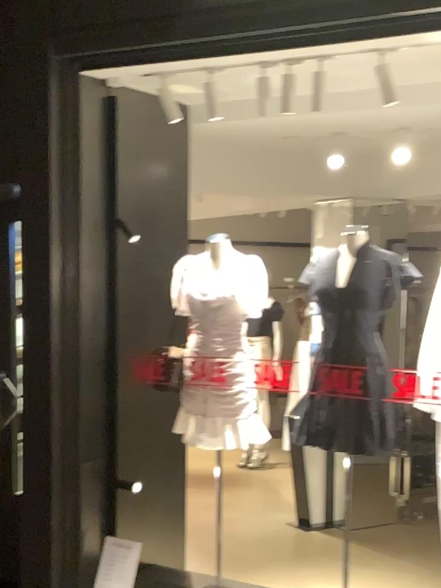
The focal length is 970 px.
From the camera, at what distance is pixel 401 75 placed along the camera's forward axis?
13.7ft

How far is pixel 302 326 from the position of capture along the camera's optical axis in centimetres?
417

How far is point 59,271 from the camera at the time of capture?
4436mm

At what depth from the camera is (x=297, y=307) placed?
420 centimetres

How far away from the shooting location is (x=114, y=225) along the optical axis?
4.78 m

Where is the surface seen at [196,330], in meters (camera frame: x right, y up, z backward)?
(-0.11, -0.17, -4.38)

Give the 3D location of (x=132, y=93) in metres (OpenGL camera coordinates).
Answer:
(-0.42, 0.96, -4.79)

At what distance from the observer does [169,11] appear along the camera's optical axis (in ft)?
13.4

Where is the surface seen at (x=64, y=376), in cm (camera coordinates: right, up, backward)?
(-71, -38, -445)

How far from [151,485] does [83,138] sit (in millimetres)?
1758

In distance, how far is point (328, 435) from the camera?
4.09 meters

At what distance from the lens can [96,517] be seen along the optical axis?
4714 mm

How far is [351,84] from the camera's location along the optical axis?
14.2 feet
